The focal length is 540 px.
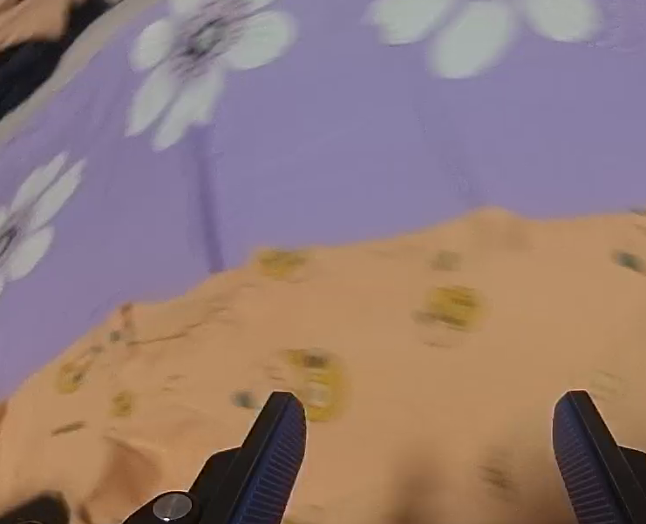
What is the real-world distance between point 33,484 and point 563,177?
14.68 inches

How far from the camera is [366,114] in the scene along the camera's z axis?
1.188 feet

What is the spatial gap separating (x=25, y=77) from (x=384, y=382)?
706mm

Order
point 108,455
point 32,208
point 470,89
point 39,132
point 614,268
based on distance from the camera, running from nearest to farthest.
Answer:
point 614,268 → point 108,455 → point 470,89 → point 32,208 → point 39,132

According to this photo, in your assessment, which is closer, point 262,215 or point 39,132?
point 262,215

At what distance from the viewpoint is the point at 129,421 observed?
28.8 cm

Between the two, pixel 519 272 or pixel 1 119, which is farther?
pixel 1 119

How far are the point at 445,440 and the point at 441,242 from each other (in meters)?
0.099

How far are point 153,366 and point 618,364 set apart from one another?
24.8 cm

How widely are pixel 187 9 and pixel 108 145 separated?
17.5cm

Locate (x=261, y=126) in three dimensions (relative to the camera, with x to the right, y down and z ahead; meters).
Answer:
(-0.051, -0.105, 0.413)

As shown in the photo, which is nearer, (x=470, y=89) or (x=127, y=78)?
(x=470, y=89)

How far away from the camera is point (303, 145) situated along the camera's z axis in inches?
14.68

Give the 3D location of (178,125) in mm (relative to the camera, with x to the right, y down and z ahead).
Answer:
(-140, -127, 488)

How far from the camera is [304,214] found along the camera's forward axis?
1.086 ft

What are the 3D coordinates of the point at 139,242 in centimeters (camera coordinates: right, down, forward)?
(-14.5, -1.5, 40.6)

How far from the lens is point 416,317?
0.239 m

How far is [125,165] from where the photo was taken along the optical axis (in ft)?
1.644

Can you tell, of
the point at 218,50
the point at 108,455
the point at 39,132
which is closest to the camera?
the point at 108,455

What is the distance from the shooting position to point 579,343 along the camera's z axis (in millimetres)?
197

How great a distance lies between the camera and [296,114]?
0.399 meters

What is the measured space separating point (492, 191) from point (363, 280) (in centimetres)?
8.4

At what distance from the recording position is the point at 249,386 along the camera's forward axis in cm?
25.9
